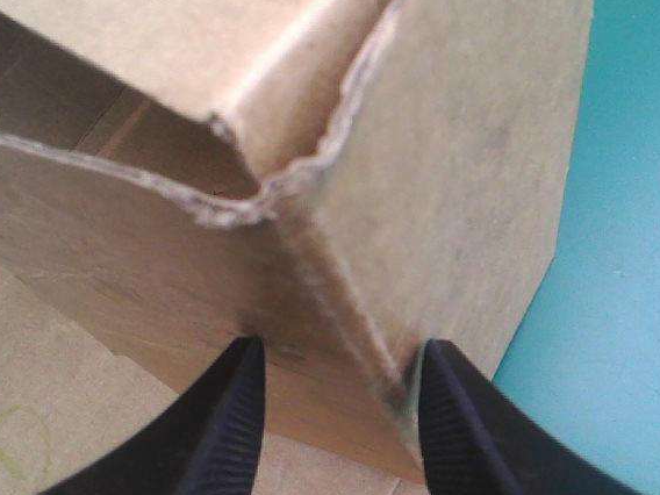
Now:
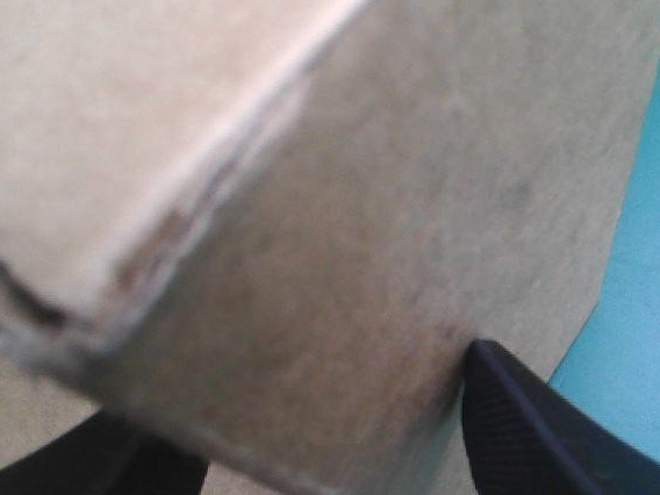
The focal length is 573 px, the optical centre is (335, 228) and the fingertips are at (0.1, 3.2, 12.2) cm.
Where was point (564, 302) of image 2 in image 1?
[531, 247]
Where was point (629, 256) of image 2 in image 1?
[577, 211]
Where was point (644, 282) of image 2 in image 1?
[591, 236]
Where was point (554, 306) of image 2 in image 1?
[524, 249]
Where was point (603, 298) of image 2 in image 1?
[559, 250]
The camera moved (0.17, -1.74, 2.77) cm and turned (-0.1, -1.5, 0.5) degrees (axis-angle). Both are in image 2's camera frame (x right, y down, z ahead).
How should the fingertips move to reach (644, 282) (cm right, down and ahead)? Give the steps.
Same point in image 1: (591, 236)
Lens distortion: small
Without the rotation = (591, 236) rotated by (0.1, 1.5, -0.5) degrees = (609, 233)
Shift in y = 233 - 282 = -49 px
Pixels from centre = 233 - 228 = 5 px
Depth = (focal length * move down - pixels from centre * move ahead) / shift = (573 * (-1.74) - 5 * 2.77) / (-49) = (-997.02 - 13.85) / (-49) = -1010.87 / (-49) = 20.6 cm
Right of the camera = (x - centre x) * depth / focal length = (644 - 335) * 20.6 / 573 = 11.1 cm
Down from the camera = (y - centre y) * depth / focal length = (282 - 228) * 20.6 / 573 = 1.9 cm
Offset = (right, down, depth) - fingertips = (11.1, 1.9, 20.6) - (0.1, 3.2, 12.2) = (11.0, -1.3, 8.4) cm
Between the fingers? no
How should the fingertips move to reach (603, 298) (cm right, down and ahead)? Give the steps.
Same point in image 1: (559, 250)
Lens distortion: small
Without the rotation = (559, 250) rotated by (0.1, 1.5, -0.5) degrees = (577, 247)
Shift in y = 247 - 298 = -51 px
Pixels from centre = 247 - 228 = 19 px
Depth = (focal length * move down - pixels from centre * move ahead) / shift = (573 * (-1.74) - 19 * 2.77) / (-51) = (-997.02 - 52.63) / (-51) = -1049.65 / (-51) = 20.6 cm
Right of the camera = (x - centre x) * depth / focal length = (603 - 335) * 20.6 / 573 = 9.6 cm
Down from the camera = (y - centre y) * depth / focal length = (298 - 228) * 20.6 / 573 = 2.5 cm
Offset = (right, down, depth) - fingertips = (9.6, 2.5, 20.6) - (0.1, 3.2, 12.2) = (9.5, -0.7, 8.4) cm
Between the fingers? no
